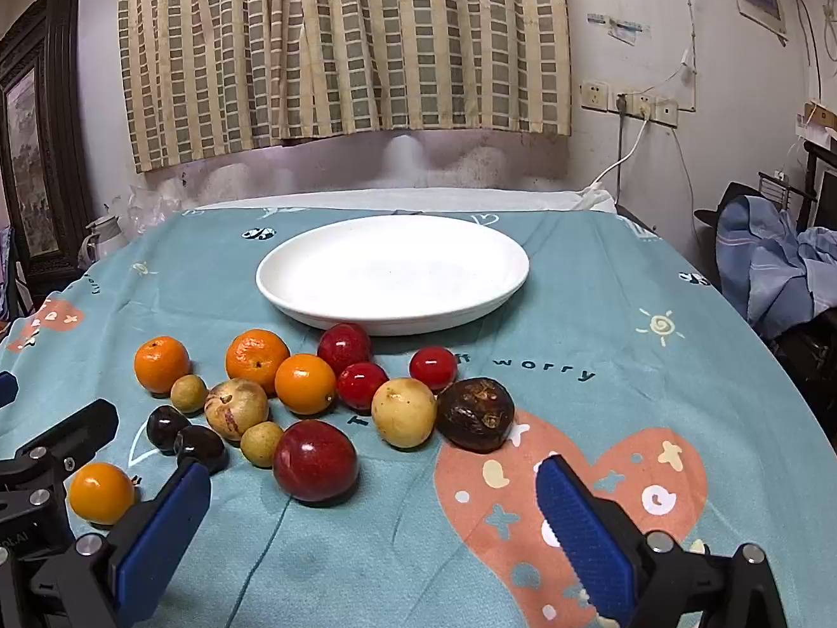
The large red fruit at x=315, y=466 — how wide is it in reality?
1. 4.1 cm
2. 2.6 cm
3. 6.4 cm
1.
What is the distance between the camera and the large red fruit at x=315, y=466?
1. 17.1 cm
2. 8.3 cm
1.
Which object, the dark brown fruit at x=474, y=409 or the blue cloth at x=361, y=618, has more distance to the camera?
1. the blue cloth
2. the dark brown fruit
2.
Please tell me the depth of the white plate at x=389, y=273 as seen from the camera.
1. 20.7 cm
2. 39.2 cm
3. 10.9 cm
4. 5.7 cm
2.
